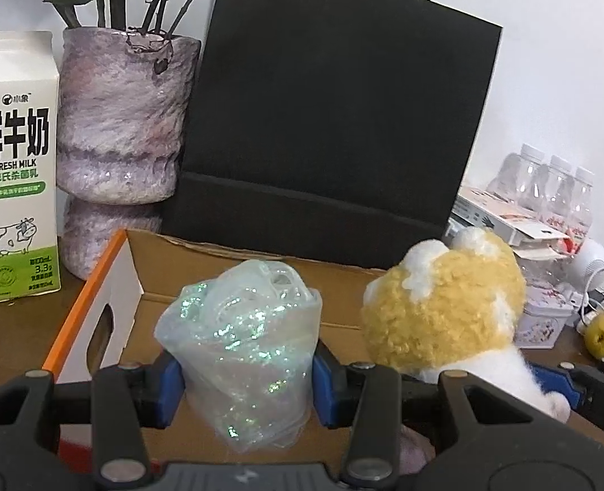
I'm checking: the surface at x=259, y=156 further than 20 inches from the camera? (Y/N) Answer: N
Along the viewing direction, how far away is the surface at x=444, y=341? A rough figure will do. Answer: Somewhere near 5 inches.
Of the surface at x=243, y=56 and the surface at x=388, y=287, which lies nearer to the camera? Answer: The surface at x=388, y=287 is closest.
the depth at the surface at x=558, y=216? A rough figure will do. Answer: That's 19 inches.
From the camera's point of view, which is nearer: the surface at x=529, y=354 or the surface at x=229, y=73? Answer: The surface at x=229, y=73 is closer to the camera.
